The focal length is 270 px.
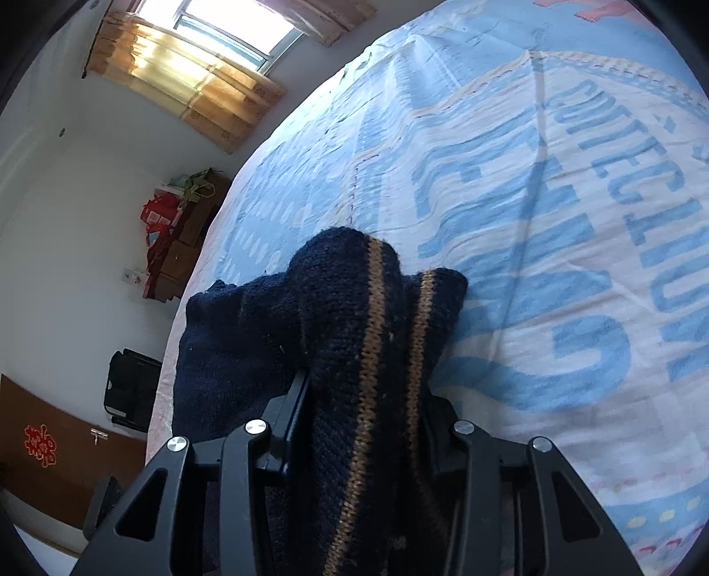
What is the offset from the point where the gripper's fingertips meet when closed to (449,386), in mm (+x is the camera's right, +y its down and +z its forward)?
(35, -5, -30)

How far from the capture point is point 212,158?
185.5 centimetres

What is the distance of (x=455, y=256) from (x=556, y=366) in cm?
6.6

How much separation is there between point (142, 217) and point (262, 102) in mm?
1472

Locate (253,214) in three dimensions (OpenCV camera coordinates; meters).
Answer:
(-0.186, -0.163, 0.441)

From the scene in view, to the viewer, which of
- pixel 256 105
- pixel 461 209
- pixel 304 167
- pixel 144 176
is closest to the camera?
pixel 461 209

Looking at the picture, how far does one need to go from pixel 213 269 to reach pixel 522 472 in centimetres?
59.7

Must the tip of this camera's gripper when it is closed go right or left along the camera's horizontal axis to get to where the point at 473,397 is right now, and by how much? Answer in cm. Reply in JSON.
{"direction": "right", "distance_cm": 4.2}

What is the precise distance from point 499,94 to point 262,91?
1911 mm

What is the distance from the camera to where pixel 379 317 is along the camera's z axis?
8.8 cm

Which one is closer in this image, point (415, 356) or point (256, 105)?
point (415, 356)

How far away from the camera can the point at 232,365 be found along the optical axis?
0.462 feet

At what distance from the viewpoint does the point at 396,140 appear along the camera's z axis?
195 millimetres

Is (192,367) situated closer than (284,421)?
No

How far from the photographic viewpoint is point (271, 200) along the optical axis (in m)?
0.384

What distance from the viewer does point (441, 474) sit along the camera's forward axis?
2.42 inches

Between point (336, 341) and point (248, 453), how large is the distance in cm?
4.5

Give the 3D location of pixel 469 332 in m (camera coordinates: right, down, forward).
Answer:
(0.045, 0.011, 0.101)

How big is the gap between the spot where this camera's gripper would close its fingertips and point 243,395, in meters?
0.063

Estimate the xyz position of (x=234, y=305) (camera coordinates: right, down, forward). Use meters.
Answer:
(-0.073, 0.000, 0.149)

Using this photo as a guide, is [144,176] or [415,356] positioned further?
[144,176]

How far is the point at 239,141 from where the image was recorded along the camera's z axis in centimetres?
168.3

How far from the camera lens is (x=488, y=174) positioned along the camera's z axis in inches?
4.64

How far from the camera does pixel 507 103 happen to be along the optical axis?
121mm

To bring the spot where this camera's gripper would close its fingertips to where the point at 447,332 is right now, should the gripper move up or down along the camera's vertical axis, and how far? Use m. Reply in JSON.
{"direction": "up", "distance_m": 0.027}

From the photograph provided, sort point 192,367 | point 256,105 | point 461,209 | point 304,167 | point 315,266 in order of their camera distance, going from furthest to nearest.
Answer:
point 256,105 → point 304,167 → point 192,367 → point 461,209 → point 315,266

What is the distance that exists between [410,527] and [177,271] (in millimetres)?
2036
